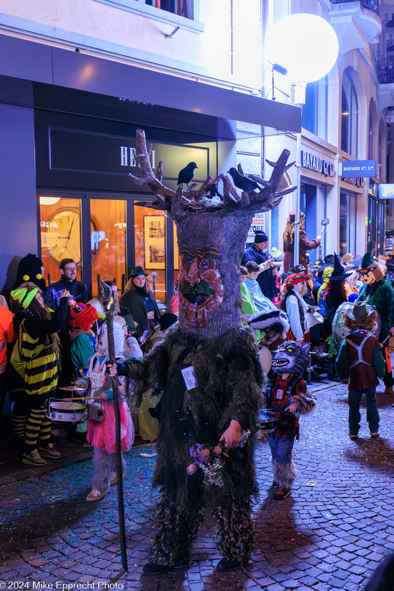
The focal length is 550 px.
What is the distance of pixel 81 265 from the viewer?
305 inches

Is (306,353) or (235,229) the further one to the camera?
(306,353)

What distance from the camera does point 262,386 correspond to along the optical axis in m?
3.56

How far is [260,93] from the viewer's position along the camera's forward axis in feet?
32.9

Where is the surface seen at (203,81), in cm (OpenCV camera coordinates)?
(10, -350, 905)

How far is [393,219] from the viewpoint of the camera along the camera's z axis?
3625 cm

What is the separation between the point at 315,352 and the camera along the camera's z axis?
26.0 ft

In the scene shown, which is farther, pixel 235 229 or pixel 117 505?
pixel 117 505

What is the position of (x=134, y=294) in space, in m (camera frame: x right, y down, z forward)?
(-0.75, -0.02, 6.63)

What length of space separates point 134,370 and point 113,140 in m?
5.24

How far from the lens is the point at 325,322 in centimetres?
852

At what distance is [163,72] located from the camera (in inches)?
331

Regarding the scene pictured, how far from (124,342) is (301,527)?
1945 mm

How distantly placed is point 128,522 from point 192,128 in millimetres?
6568

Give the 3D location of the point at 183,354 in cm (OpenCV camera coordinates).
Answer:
(-8, 36, 339)

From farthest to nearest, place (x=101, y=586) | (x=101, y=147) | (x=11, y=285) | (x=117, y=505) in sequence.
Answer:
(x=101, y=147), (x=11, y=285), (x=117, y=505), (x=101, y=586)

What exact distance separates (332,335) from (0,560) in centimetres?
456

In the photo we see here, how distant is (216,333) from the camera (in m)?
3.39

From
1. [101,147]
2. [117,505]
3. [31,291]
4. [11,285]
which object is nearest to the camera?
[117,505]

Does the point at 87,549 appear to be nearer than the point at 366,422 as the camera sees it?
Yes

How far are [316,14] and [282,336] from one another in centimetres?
1300

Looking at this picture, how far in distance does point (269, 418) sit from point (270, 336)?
3.06 feet

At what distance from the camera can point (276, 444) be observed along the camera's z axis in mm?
4480
